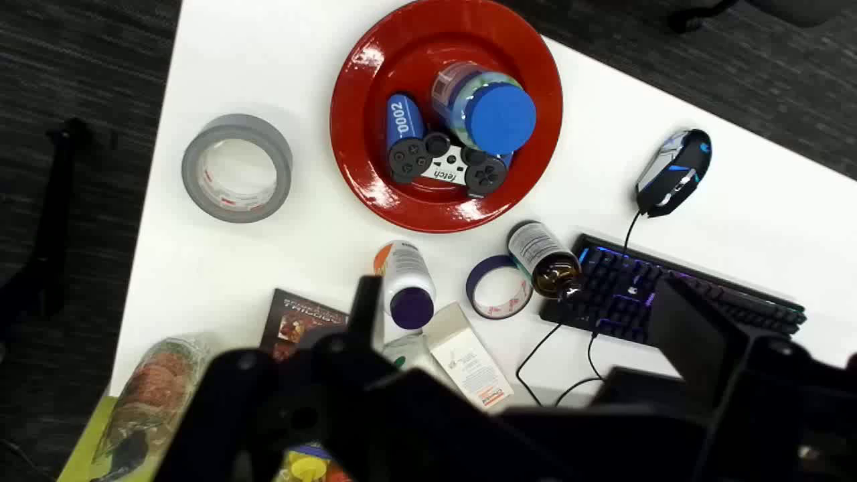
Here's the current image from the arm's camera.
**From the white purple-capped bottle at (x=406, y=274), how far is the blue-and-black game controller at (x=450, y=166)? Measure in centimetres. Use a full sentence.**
The actual distance between the white purple-capped bottle at (x=406, y=274) and the blue-and-black game controller at (x=450, y=166) is close to 12.6 cm.

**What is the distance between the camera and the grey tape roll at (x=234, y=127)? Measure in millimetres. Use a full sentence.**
In this image, the depth of the grey tape roll at (x=234, y=127) is roughly 470 mm.

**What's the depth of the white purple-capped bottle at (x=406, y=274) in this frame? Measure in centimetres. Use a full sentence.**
The z-distance from the camera to the white purple-capped bottle at (x=406, y=274) is 53.3 cm.

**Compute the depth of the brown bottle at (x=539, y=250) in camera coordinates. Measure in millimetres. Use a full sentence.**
From where the picture was taken, the brown bottle at (x=539, y=250) is about 571 mm away.

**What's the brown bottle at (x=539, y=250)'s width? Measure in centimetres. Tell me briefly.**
Measured across, the brown bottle at (x=539, y=250) comes to 5.2 cm.

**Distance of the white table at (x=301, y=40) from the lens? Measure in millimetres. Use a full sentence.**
From where the picture was taken, the white table at (x=301, y=40) is about 485 mm away.

